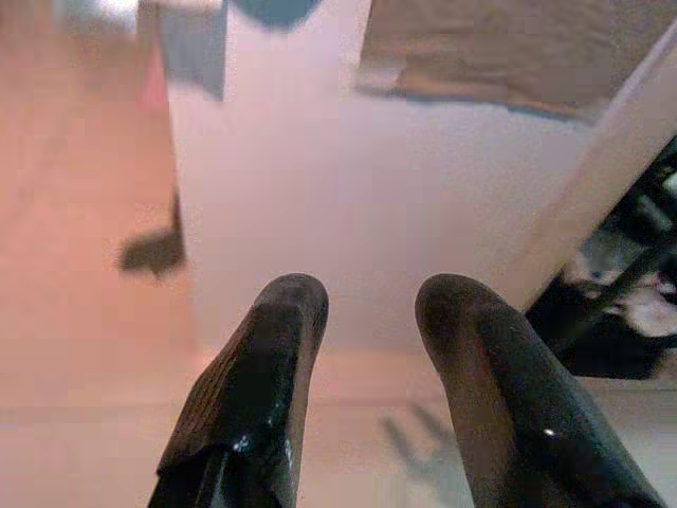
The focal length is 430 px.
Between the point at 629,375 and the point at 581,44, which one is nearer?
the point at 581,44

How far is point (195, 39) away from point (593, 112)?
0.46 m

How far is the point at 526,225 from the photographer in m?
0.67

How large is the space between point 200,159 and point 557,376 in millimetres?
502

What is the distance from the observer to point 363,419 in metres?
0.82

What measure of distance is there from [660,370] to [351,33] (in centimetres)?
105.0

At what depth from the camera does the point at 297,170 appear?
1.749 ft

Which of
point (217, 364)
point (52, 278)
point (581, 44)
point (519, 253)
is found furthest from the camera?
point (52, 278)

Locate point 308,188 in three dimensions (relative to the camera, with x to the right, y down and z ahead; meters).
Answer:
(-0.042, -0.083, 0.559)

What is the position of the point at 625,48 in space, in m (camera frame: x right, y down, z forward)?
(0.301, -0.217, 0.452)

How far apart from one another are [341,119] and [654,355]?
987mm

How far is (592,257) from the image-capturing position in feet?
2.83

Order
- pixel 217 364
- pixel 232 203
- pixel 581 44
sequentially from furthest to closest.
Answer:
pixel 232 203, pixel 581 44, pixel 217 364

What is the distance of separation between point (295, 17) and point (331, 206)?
9.89 inches

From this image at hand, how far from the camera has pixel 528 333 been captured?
0.07 metres

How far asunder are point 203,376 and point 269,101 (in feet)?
1.42

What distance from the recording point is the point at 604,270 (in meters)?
0.87

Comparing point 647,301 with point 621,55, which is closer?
point 621,55

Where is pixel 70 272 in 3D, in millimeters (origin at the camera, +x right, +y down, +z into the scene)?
(-574, 41, 909)

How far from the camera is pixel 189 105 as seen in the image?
449mm

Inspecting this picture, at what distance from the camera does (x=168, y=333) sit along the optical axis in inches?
33.73

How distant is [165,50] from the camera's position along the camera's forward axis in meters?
0.40
